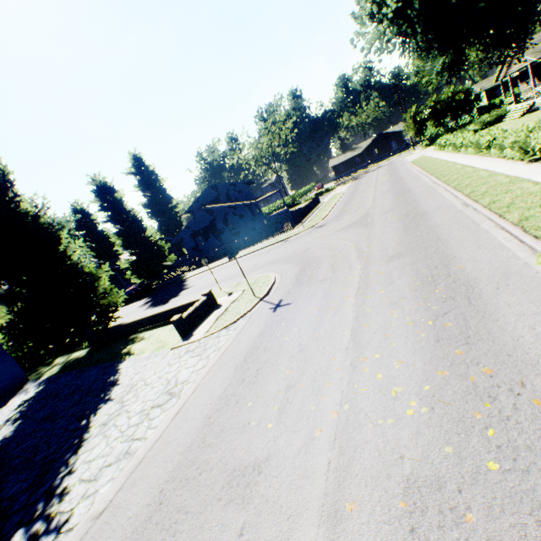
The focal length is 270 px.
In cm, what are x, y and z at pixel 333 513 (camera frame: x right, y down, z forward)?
(79, 307, 341)

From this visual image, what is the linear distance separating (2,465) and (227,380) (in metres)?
8.37

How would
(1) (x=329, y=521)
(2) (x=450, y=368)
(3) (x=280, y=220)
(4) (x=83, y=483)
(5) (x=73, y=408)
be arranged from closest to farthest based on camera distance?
(1) (x=329, y=521) → (2) (x=450, y=368) → (4) (x=83, y=483) → (5) (x=73, y=408) → (3) (x=280, y=220)

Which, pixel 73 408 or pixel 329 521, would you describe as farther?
pixel 73 408

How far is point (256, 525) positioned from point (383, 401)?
8.51ft

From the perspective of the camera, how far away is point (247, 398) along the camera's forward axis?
20.5ft

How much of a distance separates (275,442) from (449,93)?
2223 inches

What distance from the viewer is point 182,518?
14.0 feet

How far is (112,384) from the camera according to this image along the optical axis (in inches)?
432

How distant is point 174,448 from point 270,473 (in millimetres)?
2624

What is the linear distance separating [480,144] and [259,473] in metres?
24.3

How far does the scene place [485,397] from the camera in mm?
3879

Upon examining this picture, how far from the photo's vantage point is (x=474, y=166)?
17.1m

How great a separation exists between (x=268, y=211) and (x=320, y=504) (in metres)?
54.2

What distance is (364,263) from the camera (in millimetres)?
10656

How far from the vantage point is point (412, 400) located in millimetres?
4352

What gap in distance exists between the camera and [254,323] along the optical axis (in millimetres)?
10109

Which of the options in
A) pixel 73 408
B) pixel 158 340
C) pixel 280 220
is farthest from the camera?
pixel 280 220

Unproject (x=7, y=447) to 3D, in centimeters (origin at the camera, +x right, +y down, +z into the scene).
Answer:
(-967, 650, 993)

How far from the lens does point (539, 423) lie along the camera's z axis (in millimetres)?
3316

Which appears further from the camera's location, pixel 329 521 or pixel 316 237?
pixel 316 237

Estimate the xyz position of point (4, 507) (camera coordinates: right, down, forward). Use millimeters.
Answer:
(-6530, 5824, 6645)

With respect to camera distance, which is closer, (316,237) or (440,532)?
(440,532)
